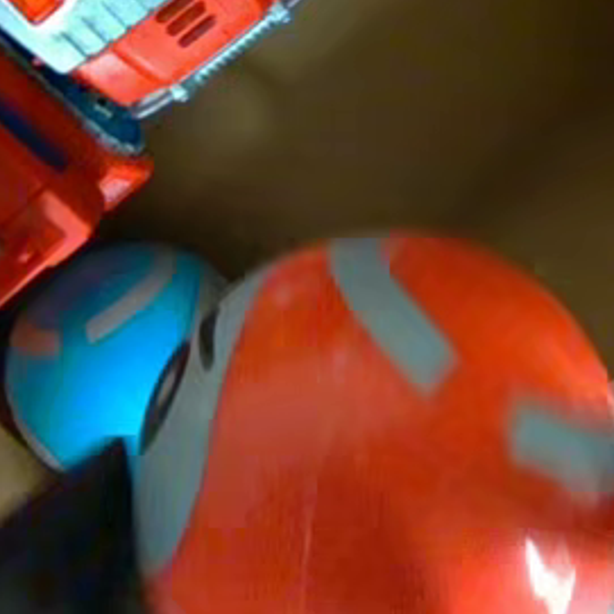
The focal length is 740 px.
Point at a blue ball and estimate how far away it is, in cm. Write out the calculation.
Position in the image: (121, 304)
Endpoints: (36, 454), (154, 244)
Size in the image = sqrt((154 - 36)^2 + (454 - 244)^2) = 241 px
Actual size: about 5.3 cm
Distance = focal length * actual size / size in the image = 740 * 5.3 / 241 = 16.3 cm
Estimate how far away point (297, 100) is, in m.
0.19
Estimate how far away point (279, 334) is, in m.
0.08
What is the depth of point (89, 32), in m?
0.12
